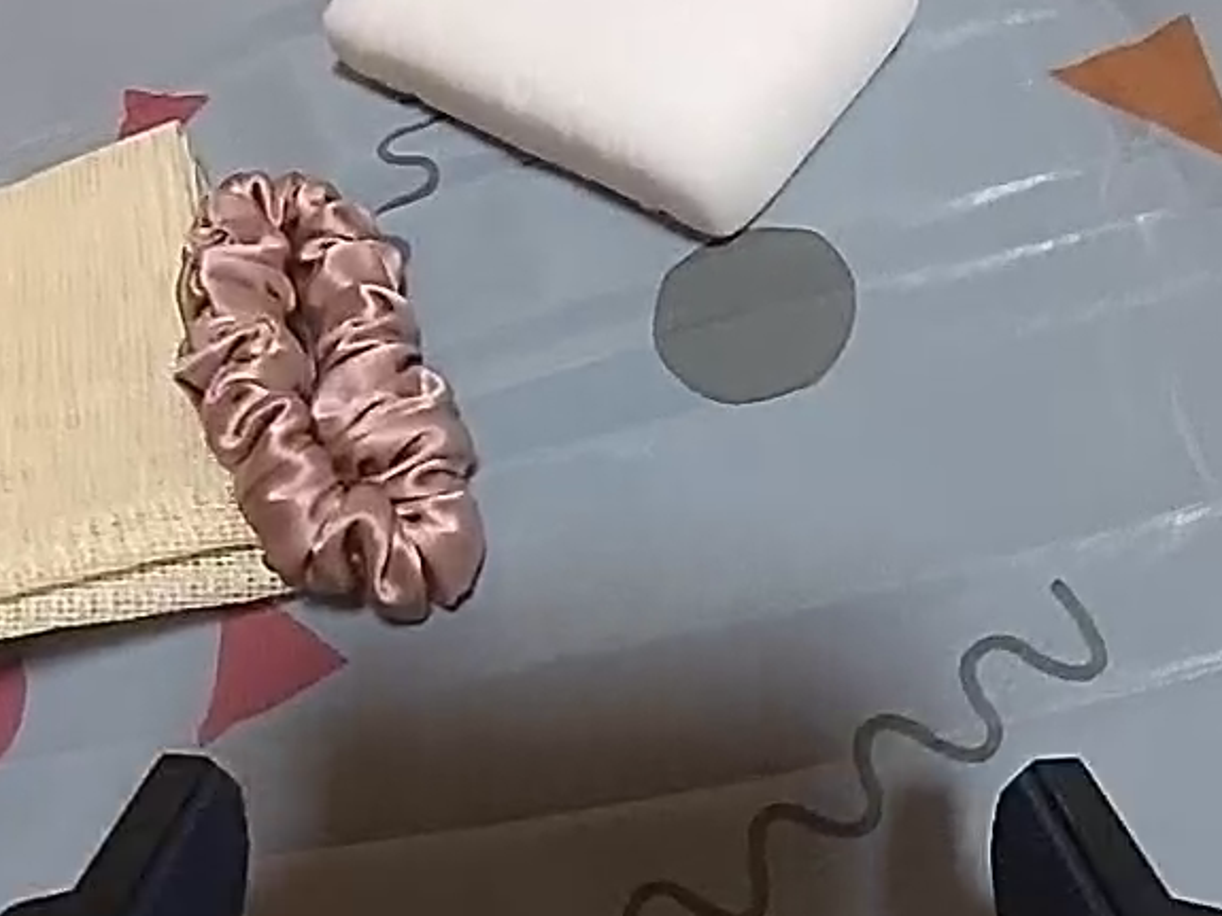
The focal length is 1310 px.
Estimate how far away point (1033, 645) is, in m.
0.155
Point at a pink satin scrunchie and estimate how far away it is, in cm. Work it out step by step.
Location: (341, 411)
Edges: (209, 444), (426, 361)
Apparent span = √((426 - 209)² + (444 - 361)²) = 232 px
Physical span ≈ 3.4 cm
Depth = focal length · physical span / apparent span = 1310 · 3.4 / 232 = 19.2 cm
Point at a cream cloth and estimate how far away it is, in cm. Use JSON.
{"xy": [1, 411], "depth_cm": 19.5}
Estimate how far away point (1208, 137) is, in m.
0.178
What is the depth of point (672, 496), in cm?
18.2
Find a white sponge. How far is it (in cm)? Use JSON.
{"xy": [628, 28], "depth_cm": 20.5}
